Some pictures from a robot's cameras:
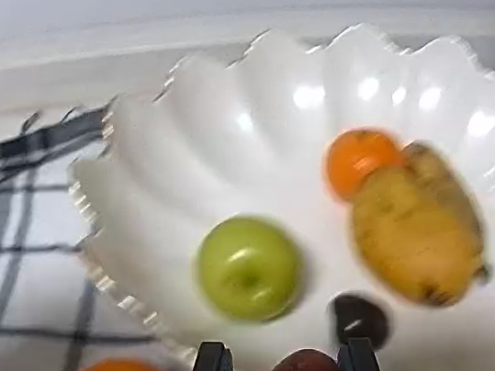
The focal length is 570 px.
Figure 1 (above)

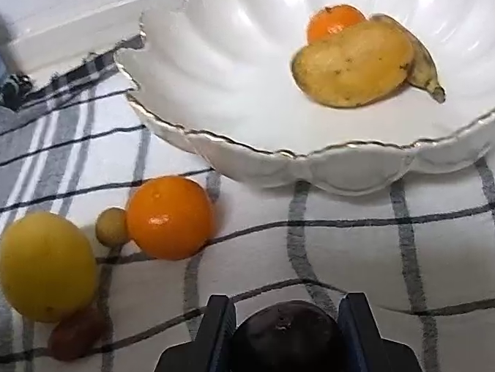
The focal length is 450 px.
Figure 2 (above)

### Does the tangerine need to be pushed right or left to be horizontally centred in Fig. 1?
Left.

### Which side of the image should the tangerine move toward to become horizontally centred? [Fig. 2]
Right.

